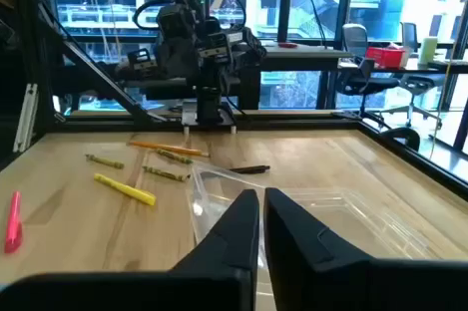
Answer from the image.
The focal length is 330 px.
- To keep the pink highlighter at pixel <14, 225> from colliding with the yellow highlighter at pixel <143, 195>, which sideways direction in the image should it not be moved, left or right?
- right
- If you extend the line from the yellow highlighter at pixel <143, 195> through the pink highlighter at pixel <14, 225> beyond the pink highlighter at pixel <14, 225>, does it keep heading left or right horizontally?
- left
